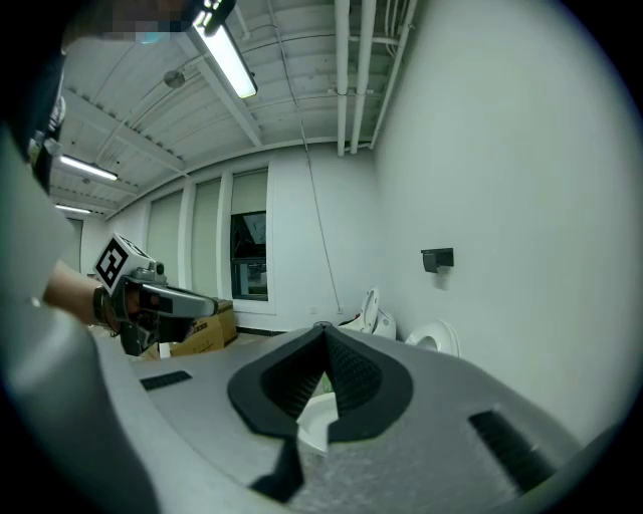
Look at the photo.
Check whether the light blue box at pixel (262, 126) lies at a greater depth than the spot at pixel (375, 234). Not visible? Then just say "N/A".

N/A

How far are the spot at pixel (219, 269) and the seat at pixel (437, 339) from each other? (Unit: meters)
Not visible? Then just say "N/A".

2.58 m

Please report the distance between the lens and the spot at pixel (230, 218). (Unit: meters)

2.29 m

